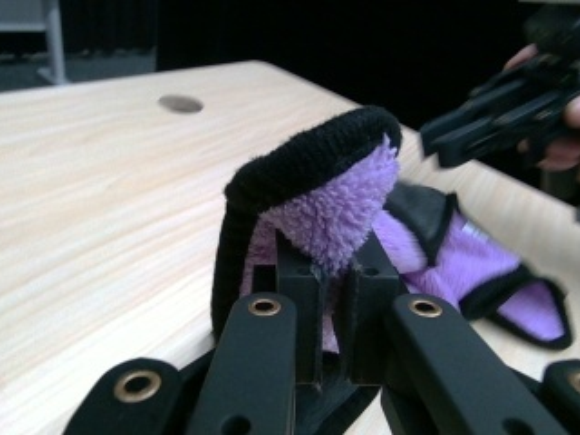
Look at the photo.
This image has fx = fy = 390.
Q: What's the depth to point (452, 267)? (Unit: centimetres) Format: JSON
A: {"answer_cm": 25.7}
Q: i need the depth for point (539, 357)
(Unit: centimetres) Format: JSON
A: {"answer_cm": 26.7}
Q: I wonder if point (203, 158) is further away from the camera than point (290, 214). Format: JSON
A: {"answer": true}
